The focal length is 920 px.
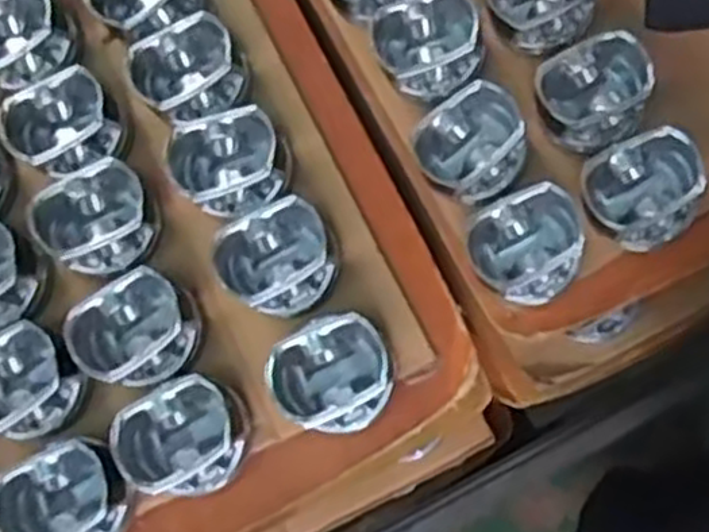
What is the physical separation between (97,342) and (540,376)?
0.308 meters

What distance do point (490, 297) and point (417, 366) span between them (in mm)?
71

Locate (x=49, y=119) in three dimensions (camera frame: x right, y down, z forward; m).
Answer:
(-0.215, -0.104, 0.664)

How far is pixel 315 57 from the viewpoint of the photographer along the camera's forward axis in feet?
2.235

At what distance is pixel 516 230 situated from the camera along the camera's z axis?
1.995ft

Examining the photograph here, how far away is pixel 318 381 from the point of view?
60.0 centimetres

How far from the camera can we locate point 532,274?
58.6 cm

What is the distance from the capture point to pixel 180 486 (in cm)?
58.6

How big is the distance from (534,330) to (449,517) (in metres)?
0.183

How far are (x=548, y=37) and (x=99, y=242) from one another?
13.35 inches

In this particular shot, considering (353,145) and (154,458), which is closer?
(154,458)

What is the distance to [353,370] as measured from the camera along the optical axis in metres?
0.602

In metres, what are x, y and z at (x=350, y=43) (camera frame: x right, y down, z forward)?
(-0.003, -0.166, 0.689)

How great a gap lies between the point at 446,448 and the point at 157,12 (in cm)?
38.5

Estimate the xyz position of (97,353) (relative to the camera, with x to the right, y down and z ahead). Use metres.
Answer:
(-0.170, 0.058, 0.622)

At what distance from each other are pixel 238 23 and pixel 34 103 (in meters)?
0.156

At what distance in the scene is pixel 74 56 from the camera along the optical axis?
688 millimetres

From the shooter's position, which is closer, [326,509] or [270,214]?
[270,214]

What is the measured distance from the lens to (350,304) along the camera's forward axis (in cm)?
62.2

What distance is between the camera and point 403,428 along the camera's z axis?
602 mm
